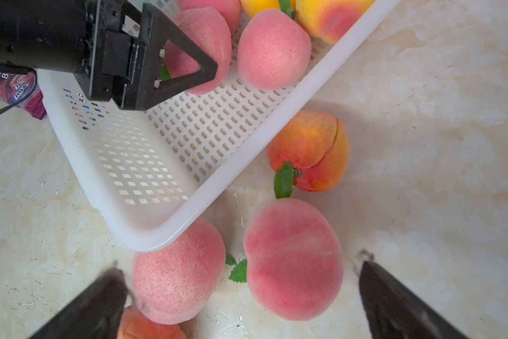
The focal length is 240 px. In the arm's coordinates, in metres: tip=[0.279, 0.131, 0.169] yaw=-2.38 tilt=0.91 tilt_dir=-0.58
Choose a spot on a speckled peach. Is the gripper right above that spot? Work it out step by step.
Speckled peach: pixel (179, 270)
Going straight down, the gripper lands at: (277, 269)
Gap right in the picture ~ -0.074 m
Gap up in the picture ~ -0.002 m
Picture right, in the arm's axes = (cos(yaw), sin(yaw)) = (cos(-2.38), sin(-2.38)) = (-0.724, -0.690)
Picture up, in the arm's axes = (-sin(yaw), cos(yaw)) = (0.690, -0.724)
Move = gap right * picture right + gap up * picture up = -0.074 * (-0.724, -0.690) + (-0.002) * (0.690, -0.724) = (0.052, 0.053) m
Goal = tip + move = (0.279, 0.131) + (0.052, 0.053) = (0.331, 0.184) m
Length of the move = sqrt(0.052**2 + 0.053**2) = 0.074 m
Lined up (within 0.02 m)? 0.074 >= 0.02, so no
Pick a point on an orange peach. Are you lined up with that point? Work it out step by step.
Orange peach: pixel (310, 152)
Going straight down, the gripper lands at: (277, 269)
Gap right in the picture ~ 0.031 m
Gap up in the picture ~ 0.081 m
Picture right, in the arm's axes = (cos(yaw), sin(yaw)) = (cos(-2.38), sin(-2.38)) = (-0.724, -0.690)
Picture up, in the arm's axes = (-sin(yaw), cos(yaw)) = (0.690, -0.724)
Move = gap right * picture right + gap up * picture up = 0.031 * (-0.724, -0.690) + 0.081 * (0.690, -0.724) = (0.033, -0.080) m
Goal = tip + move = (0.279, 0.131) + (0.033, -0.080) = (0.312, 0.051) m
Length of the move = sqrt(0.033**2 + (-0.080)**2) = 0.087 m
Lined up (within 0.02 m)? 0.087 >= 0.02, so no
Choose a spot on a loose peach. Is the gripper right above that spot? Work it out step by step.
Loose peach: pixel (293, 259)
Going straight down, the gripper lands at: (277, 269)
Gap right in the picture ~ 0.012 m
Gap up in the picture ~ 0.007 m
Picture right, in the arm's axes = (cos(yaw), sin(yaw)) = (cos(-2.38), sin(-2.38)) = (-0.724, -0.690)
Picture up, in the arm's axes = (-sin(yaw), cos(yaw)) = (0.690, -0.724)
Move = gap right * picture right + gap up * picture up = 0.012 * (-0.724, -0.690) + 0.007 * (0.690, -0.724) = (-0.004, -0.013) m
Goal = tip + move = (0.279, 0.131) + (-0.004, -0.013) = (0.275, 0.118) m
Length of the move = sqrt((-0.004)**2 + (-0.013)**2) = 0.014 m
Lined up (within 0.02 m)? 0.014 < 0.02, so yes
